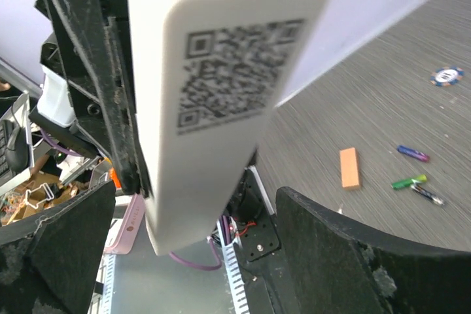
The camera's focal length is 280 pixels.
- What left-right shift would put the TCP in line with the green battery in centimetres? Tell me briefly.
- Just about 31.8 cm right.
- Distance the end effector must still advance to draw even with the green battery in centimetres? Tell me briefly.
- The green battery is 14.9 cm ahead.
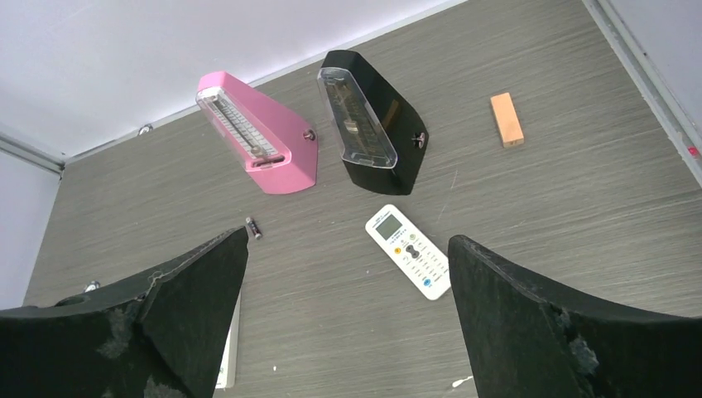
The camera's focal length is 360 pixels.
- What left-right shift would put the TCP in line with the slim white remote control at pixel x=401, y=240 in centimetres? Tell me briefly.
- Just about 6.2 cm right.
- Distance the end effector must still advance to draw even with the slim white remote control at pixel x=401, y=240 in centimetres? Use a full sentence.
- The slim white remote control at pixel x=401, y=240 is 16.2 cm ahead.
